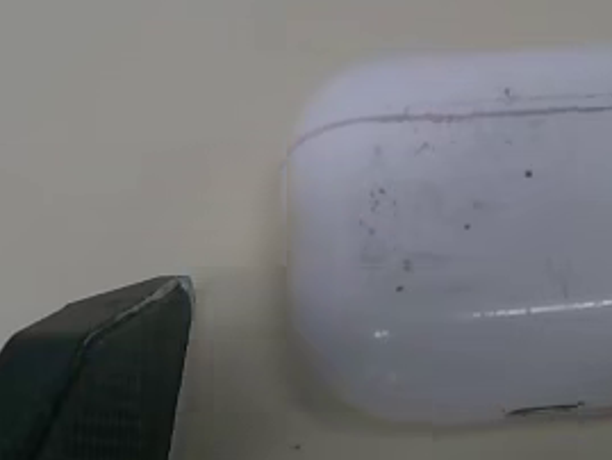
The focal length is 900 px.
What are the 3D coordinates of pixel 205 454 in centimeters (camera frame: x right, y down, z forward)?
(-1.0, 2.4, 9.8)

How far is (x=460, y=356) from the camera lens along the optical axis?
88 millimetres

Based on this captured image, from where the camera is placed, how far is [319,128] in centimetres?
9.8

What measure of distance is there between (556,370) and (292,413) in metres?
0.029

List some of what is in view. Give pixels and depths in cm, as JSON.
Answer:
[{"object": "white rounded plastic earbud case", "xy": [506, 231], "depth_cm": 8.9}]

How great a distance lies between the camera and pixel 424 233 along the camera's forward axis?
9.0 centimetres

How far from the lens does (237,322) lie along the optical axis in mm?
103

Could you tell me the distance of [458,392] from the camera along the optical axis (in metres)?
0.090

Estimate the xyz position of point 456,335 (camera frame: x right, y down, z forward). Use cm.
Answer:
(1.5, 1.0, 8.8)

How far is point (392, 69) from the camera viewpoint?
4.08 inches

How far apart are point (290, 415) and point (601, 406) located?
3.4cm

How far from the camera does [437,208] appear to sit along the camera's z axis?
9.1 cm

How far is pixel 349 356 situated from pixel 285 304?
1.4 cm

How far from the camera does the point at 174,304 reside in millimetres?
90
